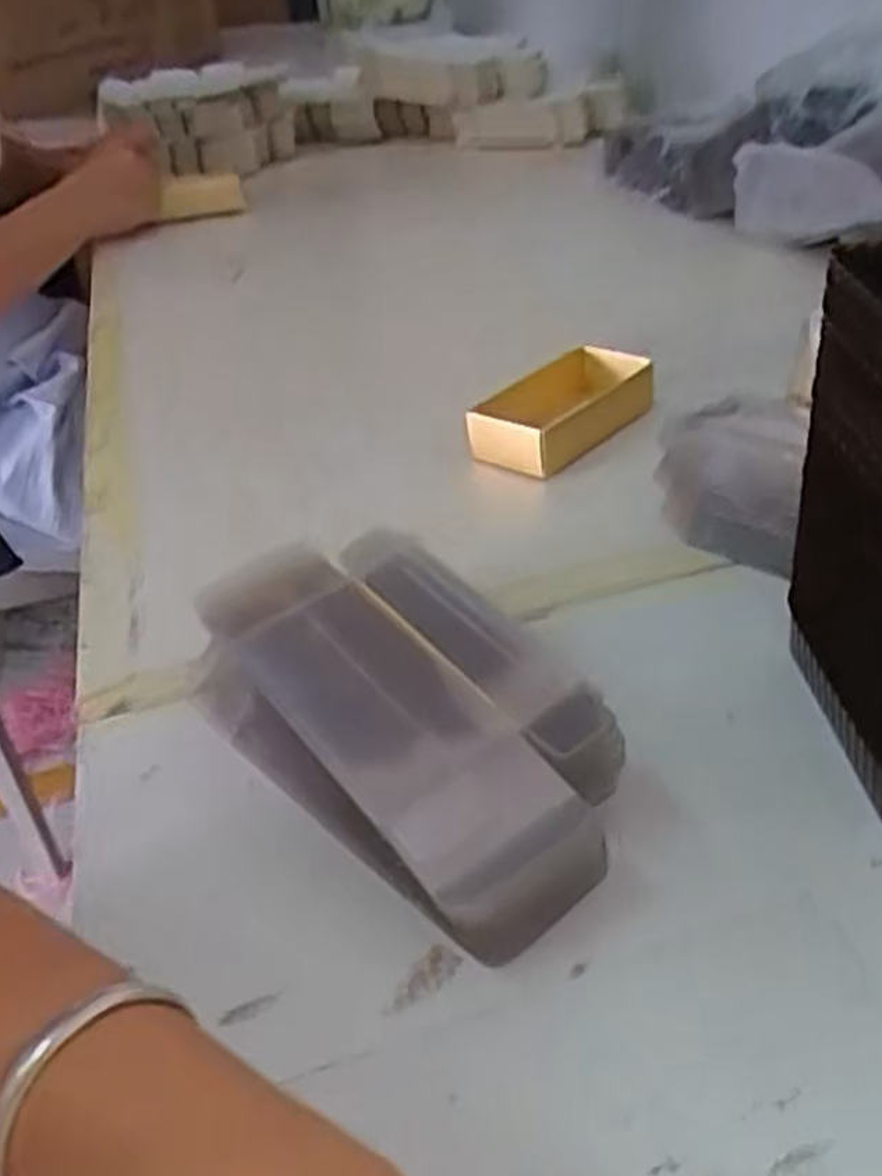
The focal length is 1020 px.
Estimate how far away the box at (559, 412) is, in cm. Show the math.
Opposite edges: (477, 461), (649, 358)
True span ≈ 12.1 cm
Span in pixels = √((649 − 477)² + (461 − 358)²) = 200 px
Distance = focal length × true span / span in pixels = 1020 × 12.1 / 200 = 61.7 cm
